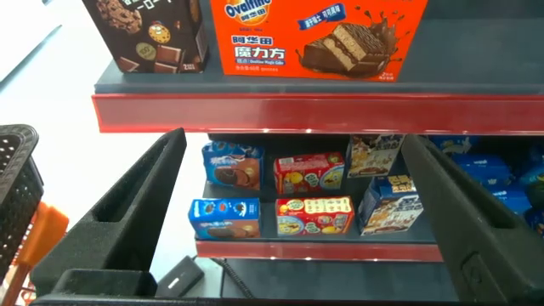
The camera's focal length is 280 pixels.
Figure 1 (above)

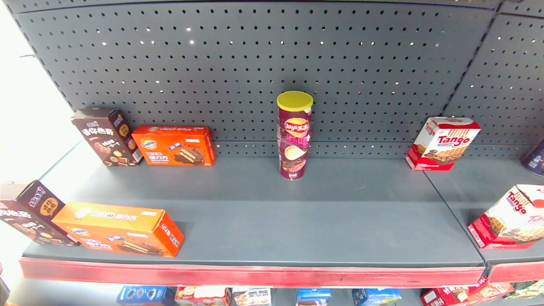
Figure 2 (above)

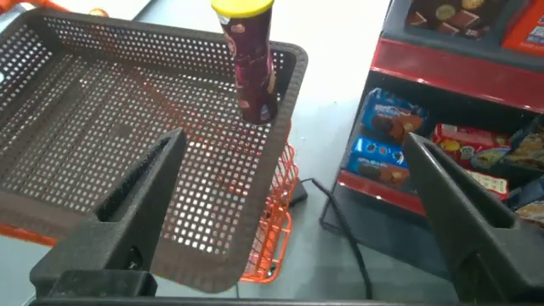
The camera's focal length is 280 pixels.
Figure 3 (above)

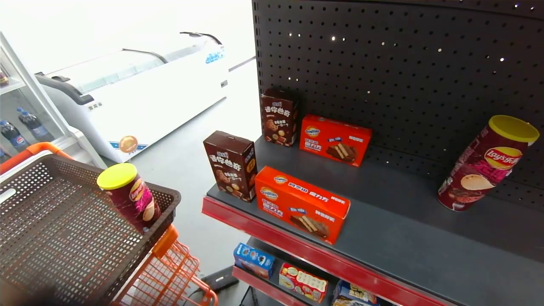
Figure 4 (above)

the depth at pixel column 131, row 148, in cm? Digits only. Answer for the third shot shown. 46.3
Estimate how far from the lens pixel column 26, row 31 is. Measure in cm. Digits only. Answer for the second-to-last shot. 50.2
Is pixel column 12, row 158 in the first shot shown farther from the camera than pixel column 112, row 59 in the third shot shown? No
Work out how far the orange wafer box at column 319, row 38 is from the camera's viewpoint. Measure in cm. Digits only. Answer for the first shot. 25.9
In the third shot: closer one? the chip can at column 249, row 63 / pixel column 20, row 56 chip can at column 249, row 63
